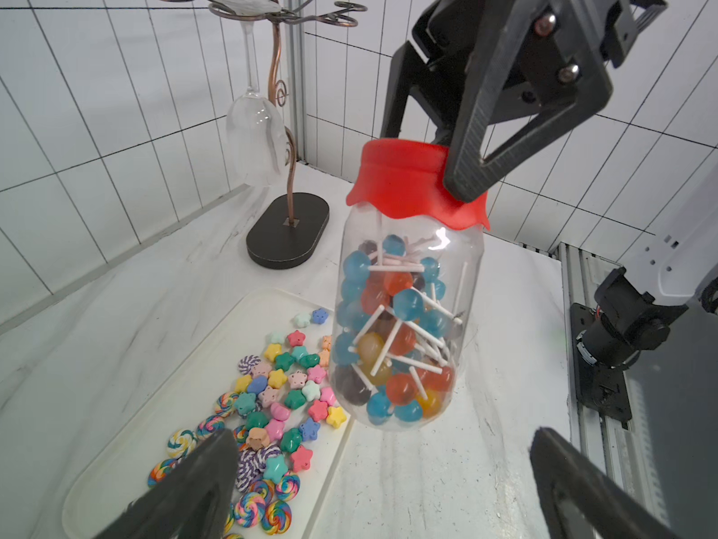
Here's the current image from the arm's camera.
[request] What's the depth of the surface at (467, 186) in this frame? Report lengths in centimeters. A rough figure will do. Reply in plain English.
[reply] From the lens, the surface at (467, 186) is about 12 cm away.
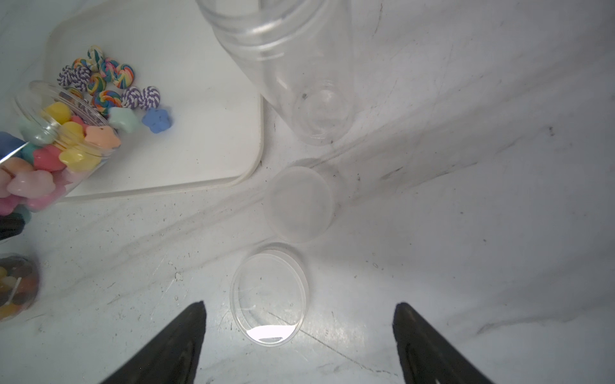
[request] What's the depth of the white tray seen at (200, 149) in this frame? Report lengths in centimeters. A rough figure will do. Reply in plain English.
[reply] From the lens, the white tray seen at (200, 149) is about 21 cm away.
